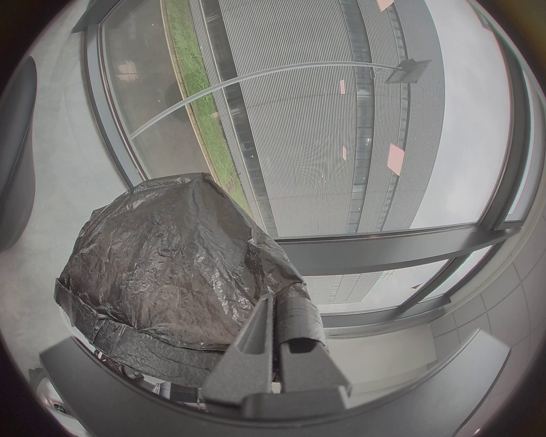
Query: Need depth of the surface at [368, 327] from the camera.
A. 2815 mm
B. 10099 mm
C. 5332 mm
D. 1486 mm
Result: D
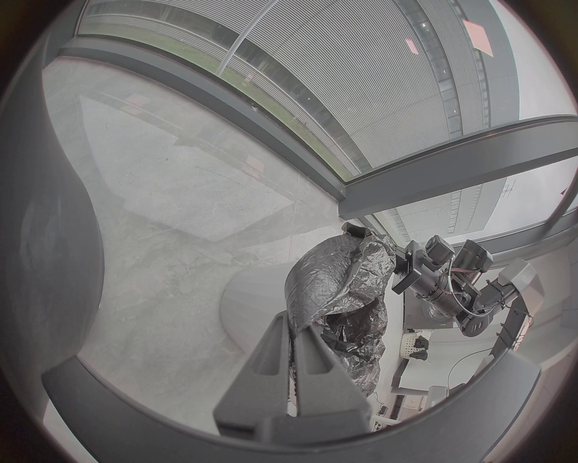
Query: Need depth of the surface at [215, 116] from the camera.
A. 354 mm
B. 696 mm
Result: A
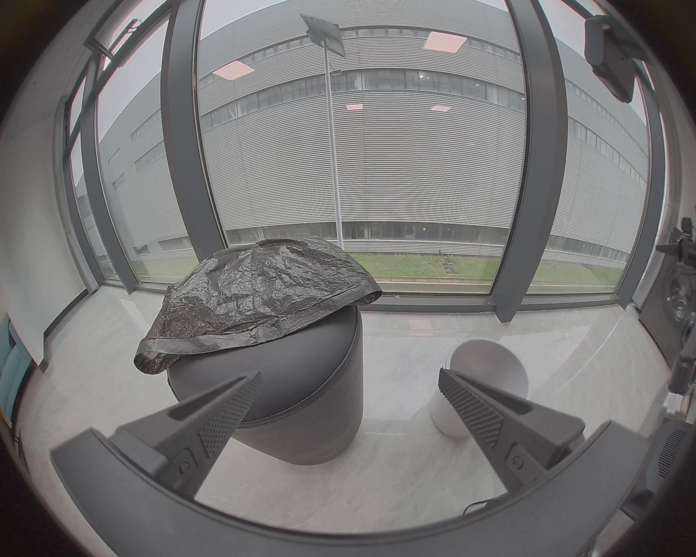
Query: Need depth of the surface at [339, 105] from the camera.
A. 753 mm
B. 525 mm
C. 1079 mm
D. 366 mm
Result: B
